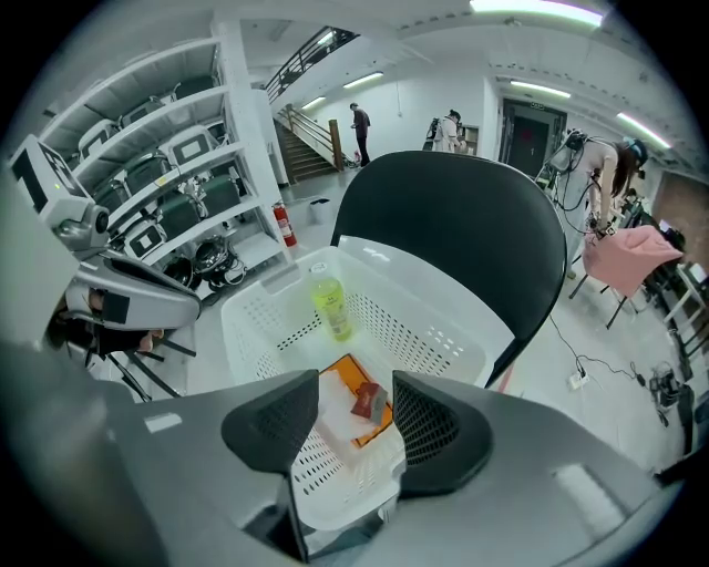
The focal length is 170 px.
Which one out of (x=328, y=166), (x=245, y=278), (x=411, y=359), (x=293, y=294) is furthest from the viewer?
(x=328, y=166)

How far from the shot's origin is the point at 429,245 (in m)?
0.260

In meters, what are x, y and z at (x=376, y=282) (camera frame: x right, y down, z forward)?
(0.035, -0.010, 0.278)

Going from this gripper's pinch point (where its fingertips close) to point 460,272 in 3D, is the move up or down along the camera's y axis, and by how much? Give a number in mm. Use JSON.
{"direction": "up", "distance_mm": 78}

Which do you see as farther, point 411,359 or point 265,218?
point 265,218

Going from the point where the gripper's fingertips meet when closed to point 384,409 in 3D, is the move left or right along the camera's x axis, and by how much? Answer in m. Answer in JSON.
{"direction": "right", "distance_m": 0.056}

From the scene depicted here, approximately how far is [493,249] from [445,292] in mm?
102

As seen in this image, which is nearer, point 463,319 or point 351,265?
point 463,319

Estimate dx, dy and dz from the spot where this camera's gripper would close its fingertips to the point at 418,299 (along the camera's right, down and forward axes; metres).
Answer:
(0.093, -0.039, 0.113)

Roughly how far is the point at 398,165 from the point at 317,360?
0.449 m

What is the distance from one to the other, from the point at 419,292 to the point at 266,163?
5.575 feet

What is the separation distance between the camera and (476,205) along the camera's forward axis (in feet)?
0.616

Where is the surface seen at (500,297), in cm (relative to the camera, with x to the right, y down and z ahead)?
(19.5, 1.1, 18.4)

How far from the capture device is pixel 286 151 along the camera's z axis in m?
2.685

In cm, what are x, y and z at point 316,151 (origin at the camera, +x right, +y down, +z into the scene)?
(-104.5, -371.0, 368.9)

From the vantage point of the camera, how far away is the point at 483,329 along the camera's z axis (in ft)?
0.686

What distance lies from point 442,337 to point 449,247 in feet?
0.441

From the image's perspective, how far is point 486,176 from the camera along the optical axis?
16.7cm

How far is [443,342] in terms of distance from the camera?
8.27 inches

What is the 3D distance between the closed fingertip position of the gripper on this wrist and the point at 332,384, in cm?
20.8

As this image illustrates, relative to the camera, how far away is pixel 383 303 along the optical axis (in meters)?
0.290

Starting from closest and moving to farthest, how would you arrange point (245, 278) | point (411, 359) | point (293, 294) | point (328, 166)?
point (411, 359) → point (293, 294) → point (245, 278) → point (328, 166)

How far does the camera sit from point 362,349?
391 millimetres

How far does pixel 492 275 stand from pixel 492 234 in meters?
0.055

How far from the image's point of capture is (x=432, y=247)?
0.841 feet

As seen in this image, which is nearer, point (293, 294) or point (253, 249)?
point (293, 294)

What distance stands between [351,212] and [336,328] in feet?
0.867
